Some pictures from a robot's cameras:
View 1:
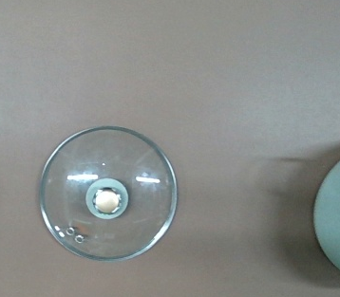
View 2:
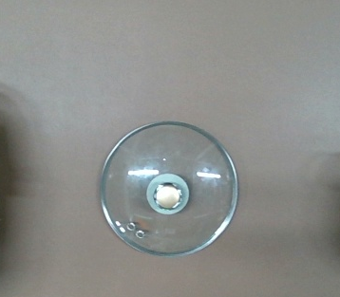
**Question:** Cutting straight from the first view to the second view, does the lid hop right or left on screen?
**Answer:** Right

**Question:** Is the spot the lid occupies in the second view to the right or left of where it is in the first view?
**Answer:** Right

